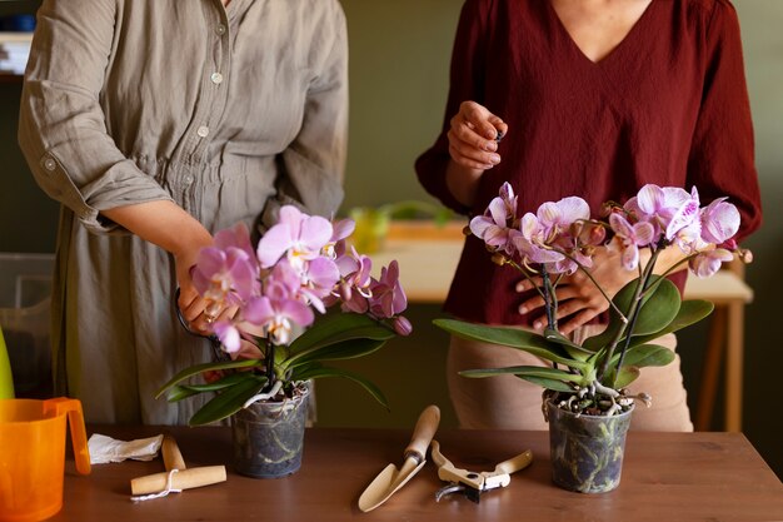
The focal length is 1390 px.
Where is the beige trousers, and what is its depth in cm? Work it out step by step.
Location: (527, 397)
Opposite edges: (449, 384), (684, 399)
Span in pixels = √((684 - 449)² + (399 - 384)²) = 235 px
Real span ≈ 36.6 cm
Distance from the camera = focal length · real span / span in pixels = 1390 · 36.6 / 235 = 216.5 cm
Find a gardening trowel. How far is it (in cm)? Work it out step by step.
Location: (409, 465)
Opposite edges: (365, 511), (439, 409)
Span in pixels = √((439 - 365)² + (511 - 409)²) = 126 px
Real span ≈ 16.7 cm
Distance from the camera = focal length · real span / span in pixels = 1390 · 16.7 / 126 = 184.2 cm
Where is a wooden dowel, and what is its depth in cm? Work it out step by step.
Location: (178, 480)
Opposite edges: (130, 487), (224, 472)
Span in pixels = √((224 - 130)² + (487 - 472)²) = 95 px
Real span ≈ 12.4 cm
Distance from the camera = focal length · real span / span in pixels = 1390 · 12.4 / 95 = 181.4 cm
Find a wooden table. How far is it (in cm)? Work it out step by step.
Location: (721, 289)
Opposite edges: (387, 244), (743, 353)
Span in pixels = √((743 - 387)² + (353 - 244)²) = 372 px
Real span ≈ 91.8 cm
Distance from the camera = focal length · real span / span in pixels = 1390 · 91.8 / 372 = 343.0 cm
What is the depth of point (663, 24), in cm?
215.0
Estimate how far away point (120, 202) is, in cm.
197.3
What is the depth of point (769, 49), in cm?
353.1
